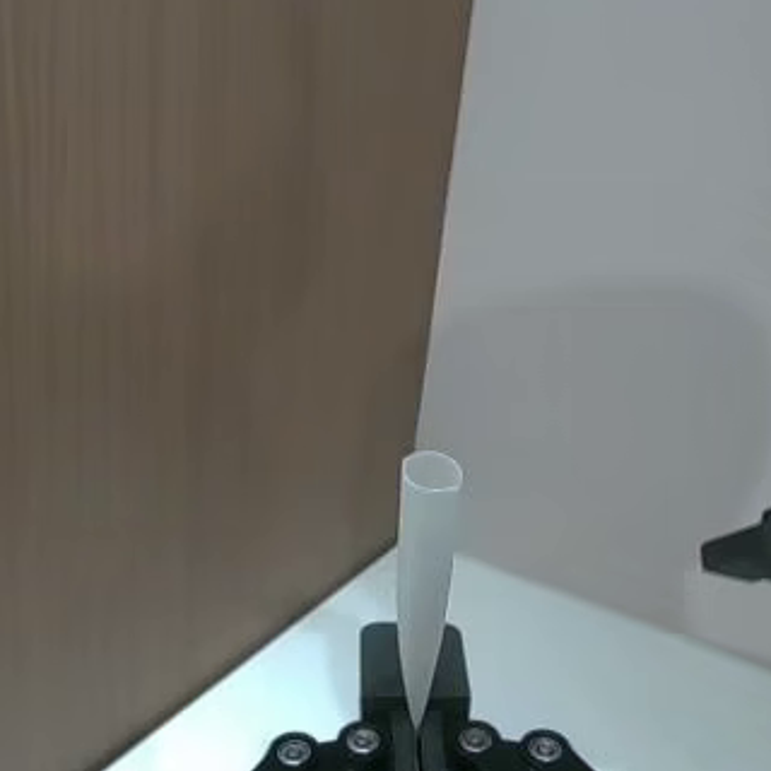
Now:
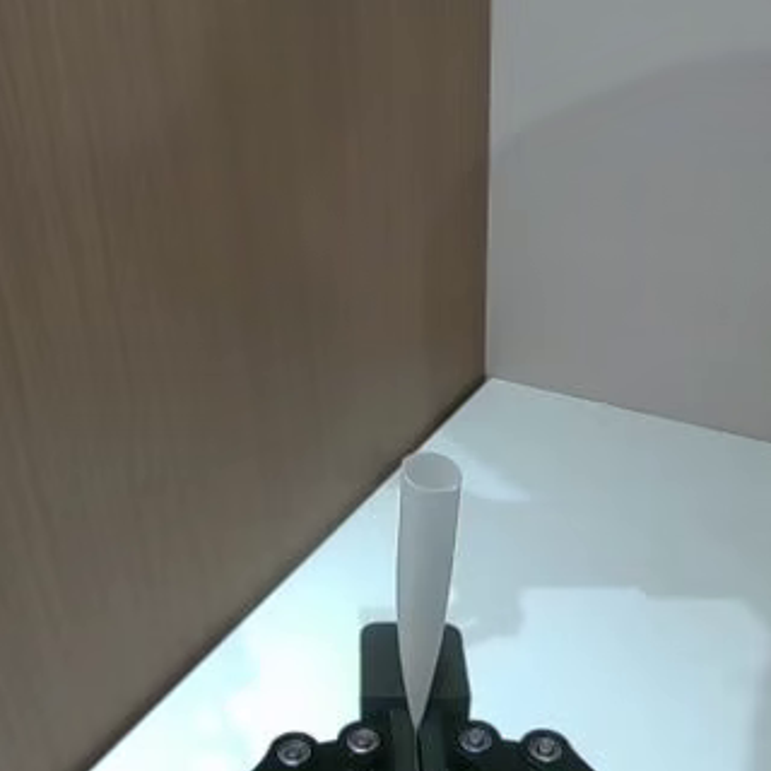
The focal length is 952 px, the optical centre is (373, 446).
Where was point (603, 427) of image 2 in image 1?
[505, 592]
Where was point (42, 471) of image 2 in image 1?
out of view
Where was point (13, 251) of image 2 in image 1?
[0, 364]
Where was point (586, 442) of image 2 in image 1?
[488, 603]
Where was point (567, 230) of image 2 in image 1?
[492, 408]
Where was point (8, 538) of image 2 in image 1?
out of view
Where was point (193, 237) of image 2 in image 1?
[158, 371]
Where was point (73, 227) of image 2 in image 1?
[56, 350]
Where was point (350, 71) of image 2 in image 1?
[317, 247]
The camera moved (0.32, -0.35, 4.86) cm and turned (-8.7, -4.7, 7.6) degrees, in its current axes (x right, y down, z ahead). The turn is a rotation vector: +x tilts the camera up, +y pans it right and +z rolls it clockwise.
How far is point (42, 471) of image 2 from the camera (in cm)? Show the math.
Match in image 1: out of view, so can't triangulate
Depth ~ 39.2 cm
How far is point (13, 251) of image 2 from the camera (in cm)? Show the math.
Match in image 1: (0, 364)
Lens distortion: small
Without the rotation = (0, 364) rotated by (8.7, 4.7, -7.6) degrees = (64, 265)
Shift in x = 64 - 13 = 51 px
Pixels from centre = 64 - 373 = -309 px
Depth = (focal length * move right - pixels from centre * move ahead) / shift = (952 * 0.32 - (-309) * 4.86) / 51 = (304.64 - (-1501.74)) / 51 = 1806.38 / 51 = 35.4 cm
